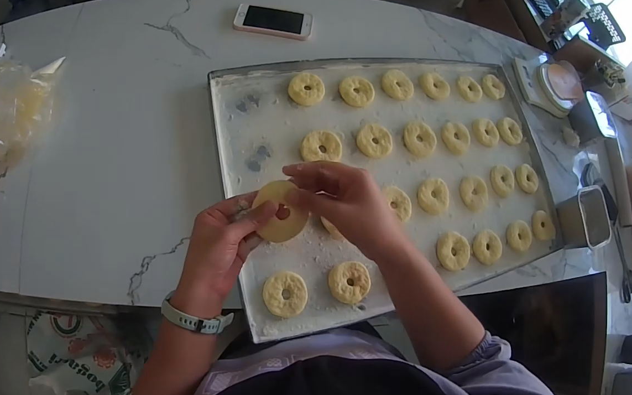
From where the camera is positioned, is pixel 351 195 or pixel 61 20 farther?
pixel 61 20

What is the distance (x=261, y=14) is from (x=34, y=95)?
1.359ft

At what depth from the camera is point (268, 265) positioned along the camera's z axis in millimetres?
453

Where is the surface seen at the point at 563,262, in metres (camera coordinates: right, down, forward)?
(0.526, 0.122, 0.572)

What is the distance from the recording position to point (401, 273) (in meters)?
0.324

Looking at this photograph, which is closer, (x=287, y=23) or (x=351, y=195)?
(x=351, y=195)

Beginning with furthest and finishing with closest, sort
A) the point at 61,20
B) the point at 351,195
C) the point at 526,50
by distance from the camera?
the point at 526,50 → the point at 61,20 → the point at 351,195

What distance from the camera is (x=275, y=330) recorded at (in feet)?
1.412

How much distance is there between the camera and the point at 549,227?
56.6cm

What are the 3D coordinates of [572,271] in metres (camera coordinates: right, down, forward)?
(0.557, 0.143, 0.569)

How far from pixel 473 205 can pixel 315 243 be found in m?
0.283

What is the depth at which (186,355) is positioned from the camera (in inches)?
11.59

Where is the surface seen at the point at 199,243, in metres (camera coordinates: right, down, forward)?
(-0.115, 0.045, 0.325)

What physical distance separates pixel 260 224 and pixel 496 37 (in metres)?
0.774

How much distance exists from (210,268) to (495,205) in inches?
19.43

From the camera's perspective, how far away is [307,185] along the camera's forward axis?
14.14 inches

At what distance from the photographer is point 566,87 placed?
0.676 m

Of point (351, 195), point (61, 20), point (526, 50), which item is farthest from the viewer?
point (526, 50)

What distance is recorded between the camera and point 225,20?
549 millimetres

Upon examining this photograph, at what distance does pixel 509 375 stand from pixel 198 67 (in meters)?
0.590

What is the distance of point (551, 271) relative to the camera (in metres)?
0.561

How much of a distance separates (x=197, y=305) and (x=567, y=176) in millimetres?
788

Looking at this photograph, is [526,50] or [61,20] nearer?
[61,20]
